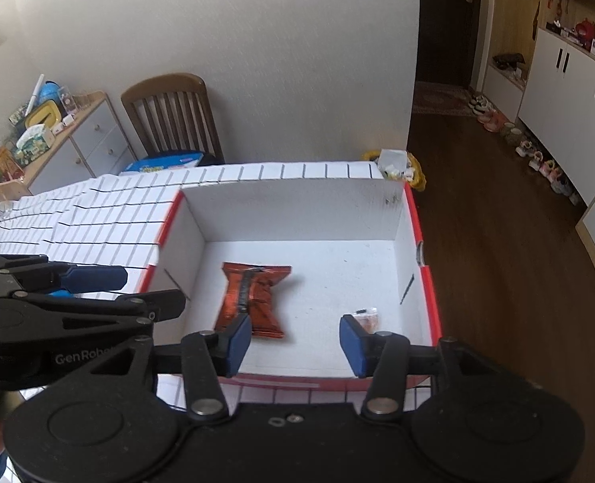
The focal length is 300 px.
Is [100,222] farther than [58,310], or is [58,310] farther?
[100,222]

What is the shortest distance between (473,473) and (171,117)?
134.2 centimetres

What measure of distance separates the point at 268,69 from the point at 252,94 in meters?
0.13

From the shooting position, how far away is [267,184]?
343mm

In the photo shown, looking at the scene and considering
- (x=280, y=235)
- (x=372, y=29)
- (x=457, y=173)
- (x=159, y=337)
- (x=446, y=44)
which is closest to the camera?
(x=159, y=337)

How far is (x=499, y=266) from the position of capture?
3.876ft

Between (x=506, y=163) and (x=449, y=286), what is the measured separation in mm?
1171

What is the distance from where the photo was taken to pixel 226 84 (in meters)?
1.03

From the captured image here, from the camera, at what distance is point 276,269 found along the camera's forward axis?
34.6 cm

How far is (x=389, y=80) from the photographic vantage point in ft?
3.26

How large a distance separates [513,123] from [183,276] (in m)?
2.52

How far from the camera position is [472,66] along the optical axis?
6.891ft

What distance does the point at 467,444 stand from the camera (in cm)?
3.9

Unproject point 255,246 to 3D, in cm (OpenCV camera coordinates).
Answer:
(-5.9, 0.7, 41.6)

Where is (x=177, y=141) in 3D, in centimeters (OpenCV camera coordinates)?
(-53.1, -44.7, 119.2)

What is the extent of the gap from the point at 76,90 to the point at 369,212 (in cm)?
141.8

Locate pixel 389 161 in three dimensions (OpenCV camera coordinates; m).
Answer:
(0.380, -0.335, 1.168)

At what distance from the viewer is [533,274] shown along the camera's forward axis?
3.685 feet

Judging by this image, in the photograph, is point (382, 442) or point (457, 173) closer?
point (382, 442)

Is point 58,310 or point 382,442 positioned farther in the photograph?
point 58,310

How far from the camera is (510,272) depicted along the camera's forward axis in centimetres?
115.3

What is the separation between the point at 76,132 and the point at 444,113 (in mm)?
2439

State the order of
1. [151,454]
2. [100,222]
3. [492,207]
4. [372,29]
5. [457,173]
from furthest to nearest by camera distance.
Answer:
[457,173]
[492,207]
[372,29]
[100,222]
[151,454]
